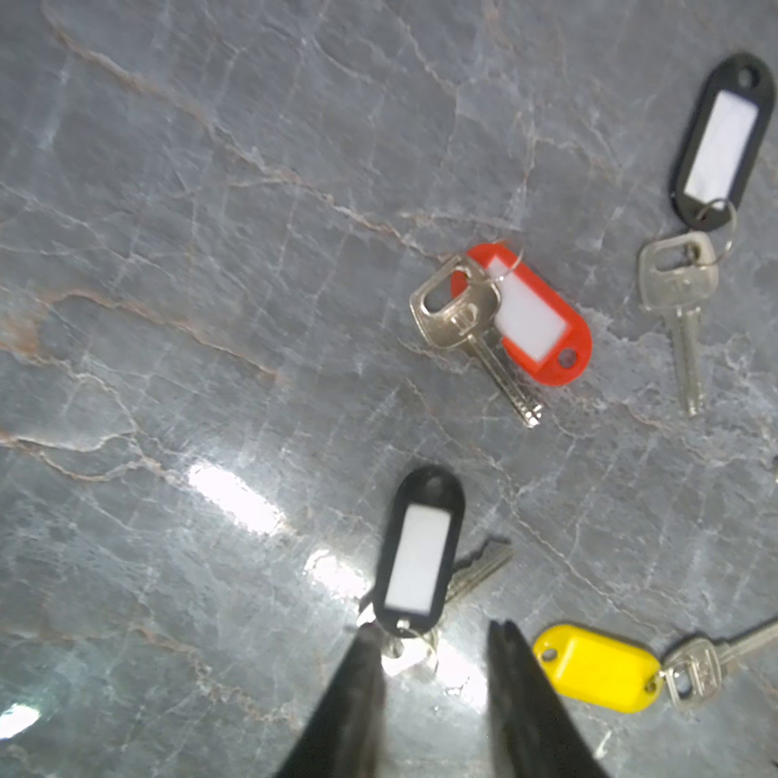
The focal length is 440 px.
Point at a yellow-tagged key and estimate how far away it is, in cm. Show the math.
Position in the image: (601, 671)
Edges: (586, 702), (606, 637)
Size in pixels = √((606 − 586)² + (702 − 637)²) = 68 px
Real size ≈ 2.3 cm
Depth = focal length × real size / size in pixels = 440 × 2.3 / 68 = 14.9 cm
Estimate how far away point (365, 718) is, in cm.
6.9
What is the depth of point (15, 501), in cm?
12.4
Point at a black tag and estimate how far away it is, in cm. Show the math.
Position in the image: (739, 76)
Edges: (688, 129), (757, 154)
Size in pixels = √((757 − 688)² + (154 − 129)²) = 73 px
Real size ≈ 2.3 cm
Depth = focal length × real size / size in pixels = 440 × 2.3 / 73 = 13.9 cm
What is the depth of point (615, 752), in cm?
15.6
